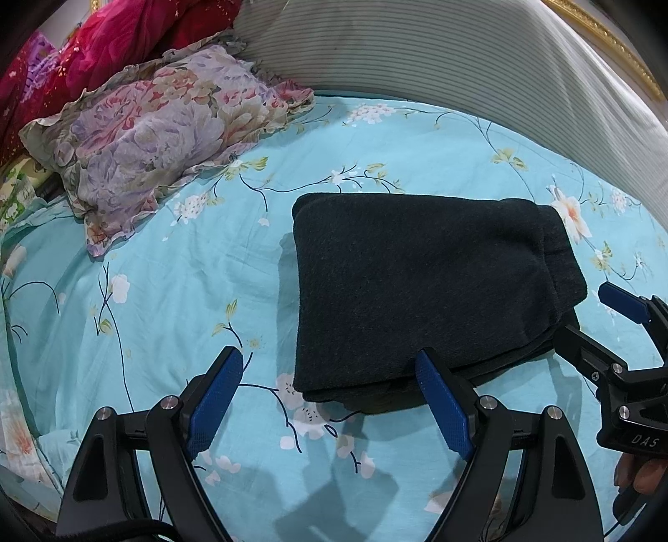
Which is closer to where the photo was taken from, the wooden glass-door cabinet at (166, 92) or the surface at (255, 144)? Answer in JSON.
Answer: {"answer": null}
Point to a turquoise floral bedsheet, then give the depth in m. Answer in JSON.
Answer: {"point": [167, 292], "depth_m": 0.23}
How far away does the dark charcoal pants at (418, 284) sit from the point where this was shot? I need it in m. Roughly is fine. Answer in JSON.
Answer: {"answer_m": 0.16}
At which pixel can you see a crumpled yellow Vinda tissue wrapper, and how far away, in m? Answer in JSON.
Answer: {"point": null, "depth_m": null}
